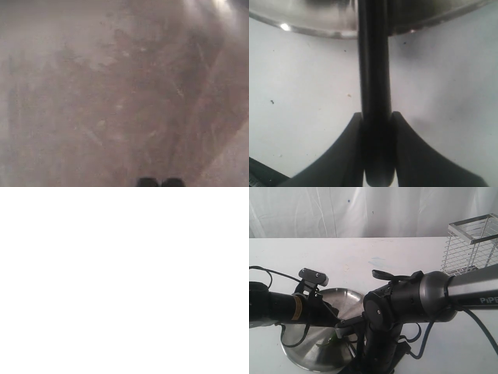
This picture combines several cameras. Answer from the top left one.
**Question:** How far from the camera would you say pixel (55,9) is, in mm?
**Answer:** The depth of pixel (55,9) is 187 millimeters.

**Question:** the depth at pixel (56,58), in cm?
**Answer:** In camera coordinates, pixel (56,58) has a depth of 18.1 centimeters.

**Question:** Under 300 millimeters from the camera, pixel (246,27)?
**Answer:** Yes.

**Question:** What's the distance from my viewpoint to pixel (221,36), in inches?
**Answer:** The estimated depth of pixel (221,36) from the camera is 7.5 inches.

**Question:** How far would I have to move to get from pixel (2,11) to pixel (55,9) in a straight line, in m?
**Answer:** From pixel (2,11) to pixel (55,9) it is 0.022 meters.

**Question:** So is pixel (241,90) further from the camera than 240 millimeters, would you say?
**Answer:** No.

